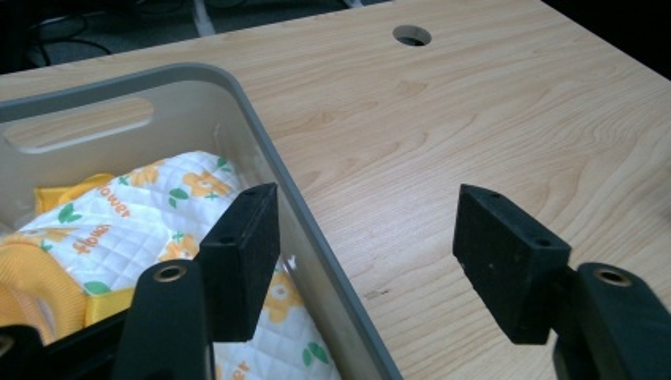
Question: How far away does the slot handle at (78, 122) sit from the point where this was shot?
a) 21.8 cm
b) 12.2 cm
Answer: a

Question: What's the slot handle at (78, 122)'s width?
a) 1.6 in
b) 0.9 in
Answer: b

